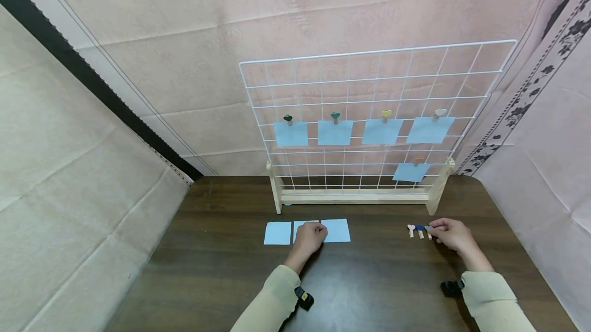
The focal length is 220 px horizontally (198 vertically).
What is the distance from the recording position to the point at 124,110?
0.558 m

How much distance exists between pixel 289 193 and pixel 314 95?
34.8 cm

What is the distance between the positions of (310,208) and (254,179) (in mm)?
277

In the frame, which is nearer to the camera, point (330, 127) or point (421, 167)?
point (330, 127)

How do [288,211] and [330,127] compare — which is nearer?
[330,127]

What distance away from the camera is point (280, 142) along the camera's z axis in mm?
539

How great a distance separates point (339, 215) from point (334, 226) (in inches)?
1.72

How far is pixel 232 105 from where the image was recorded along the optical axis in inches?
21.96

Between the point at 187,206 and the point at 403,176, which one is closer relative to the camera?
the point at 403,176

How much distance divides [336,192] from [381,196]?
0.446ft

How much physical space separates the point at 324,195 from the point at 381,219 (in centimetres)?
18.4

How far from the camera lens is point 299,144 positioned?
0.541 meters

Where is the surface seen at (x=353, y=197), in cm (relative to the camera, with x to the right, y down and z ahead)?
(17.4, 10.8, 68.1)

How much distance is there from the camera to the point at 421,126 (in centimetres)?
46.3

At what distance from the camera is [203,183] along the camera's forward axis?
0.848 metres

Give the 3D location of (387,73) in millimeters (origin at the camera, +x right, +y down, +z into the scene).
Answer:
(190, -217, 461)

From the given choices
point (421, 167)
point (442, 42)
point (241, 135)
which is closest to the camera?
point (442, 42)

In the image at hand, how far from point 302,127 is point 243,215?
0.395 meters

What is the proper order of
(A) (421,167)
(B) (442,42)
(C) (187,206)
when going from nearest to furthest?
(B) (442,42)
(A) (421,167)
(C) (187,206)

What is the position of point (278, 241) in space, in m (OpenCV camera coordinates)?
(-0.053, 0.239, 0.630)

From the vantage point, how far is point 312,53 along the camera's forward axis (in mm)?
440

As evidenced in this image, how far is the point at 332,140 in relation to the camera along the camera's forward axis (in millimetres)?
516

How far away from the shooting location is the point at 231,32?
0.421 metres
